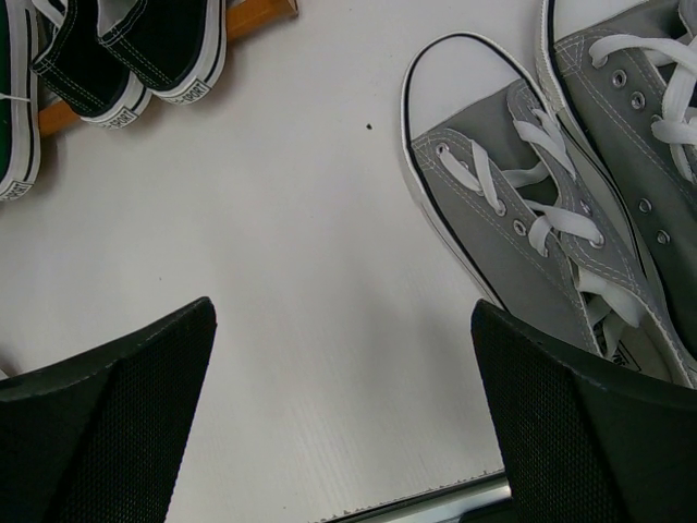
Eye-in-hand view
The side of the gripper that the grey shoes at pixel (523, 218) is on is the right.
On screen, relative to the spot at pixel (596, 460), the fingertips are higher.
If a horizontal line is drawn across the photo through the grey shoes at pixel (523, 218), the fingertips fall below it.
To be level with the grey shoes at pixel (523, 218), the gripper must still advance 2.7 in.
